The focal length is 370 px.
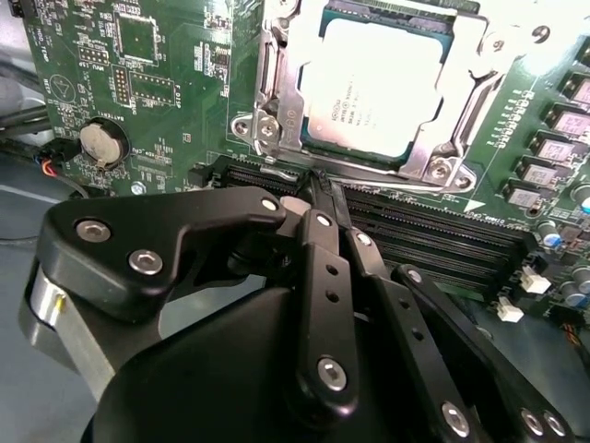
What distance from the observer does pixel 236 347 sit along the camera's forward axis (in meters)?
0.071

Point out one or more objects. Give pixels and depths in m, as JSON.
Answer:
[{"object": "metal-framed socket", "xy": [277, 110], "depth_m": 0.143}, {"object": "green motherboard", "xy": [157, 82], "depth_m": 0.153}]

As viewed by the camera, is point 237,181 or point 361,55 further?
point 237,181

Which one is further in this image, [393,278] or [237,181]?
[237,181]

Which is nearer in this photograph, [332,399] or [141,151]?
[332,399]

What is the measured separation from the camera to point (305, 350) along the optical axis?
68 millimetres

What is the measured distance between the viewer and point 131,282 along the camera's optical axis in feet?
0.222

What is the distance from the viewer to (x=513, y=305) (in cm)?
16.4

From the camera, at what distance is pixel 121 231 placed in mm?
77

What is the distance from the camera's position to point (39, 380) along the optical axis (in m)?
0.128

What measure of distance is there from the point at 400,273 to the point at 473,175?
2.27 inches

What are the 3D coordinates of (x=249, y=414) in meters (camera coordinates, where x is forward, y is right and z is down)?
(0.061, -0.007, 0.033)

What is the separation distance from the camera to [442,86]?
0.125m

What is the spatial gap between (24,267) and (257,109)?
0.416 feet

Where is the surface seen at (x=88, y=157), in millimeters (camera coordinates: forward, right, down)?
(183, -104, -31)

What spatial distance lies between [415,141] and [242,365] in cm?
10.6

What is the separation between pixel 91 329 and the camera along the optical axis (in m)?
0.066

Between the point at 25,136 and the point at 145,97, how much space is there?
0.324ft
